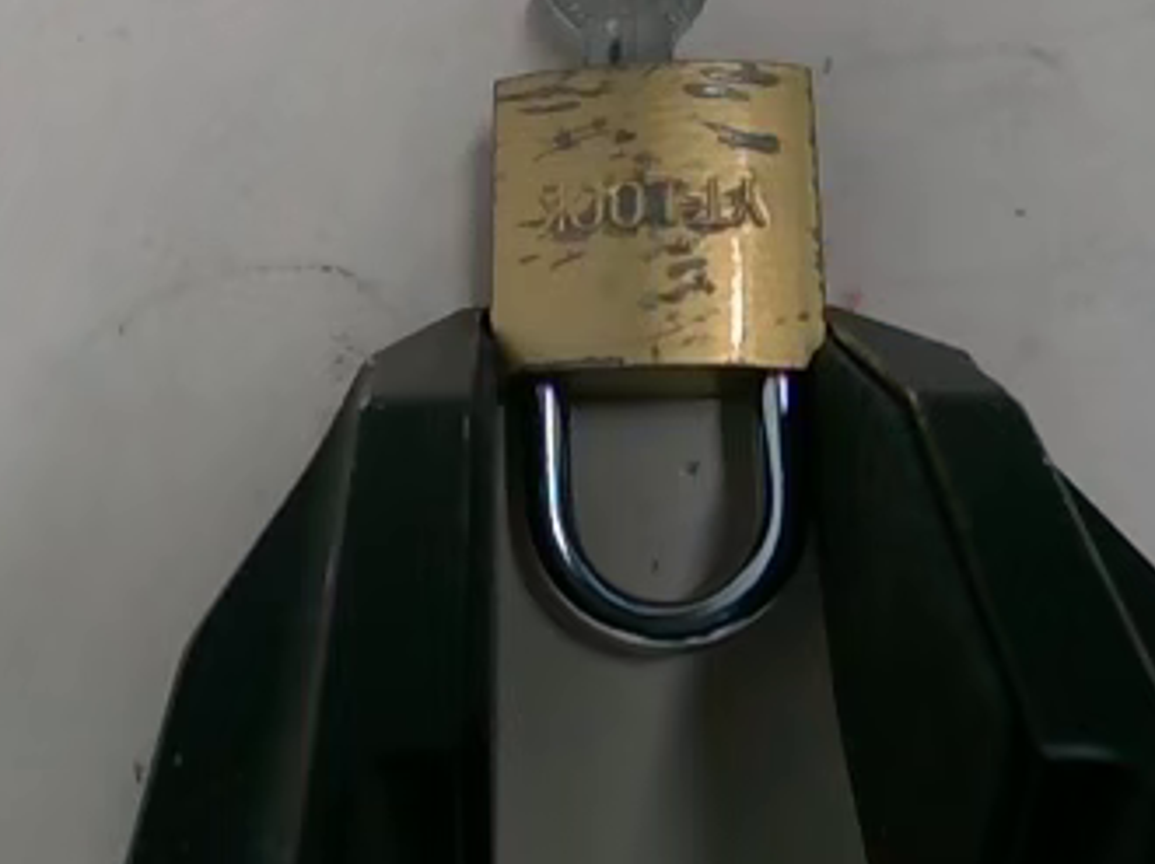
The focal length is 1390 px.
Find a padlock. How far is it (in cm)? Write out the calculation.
Location: (652, 176)
Edge pixels: (495, 283), (820, 283)
Size in the image = 820 - 495 = 325 px
Physical size ≈ 2.2 cm
Depth = focal length × physical size / size in the image = 1390 × 2.2 / 325 = 9.4 cm
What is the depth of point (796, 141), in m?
0.10
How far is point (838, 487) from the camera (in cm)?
8.7
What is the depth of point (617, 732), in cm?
9.7
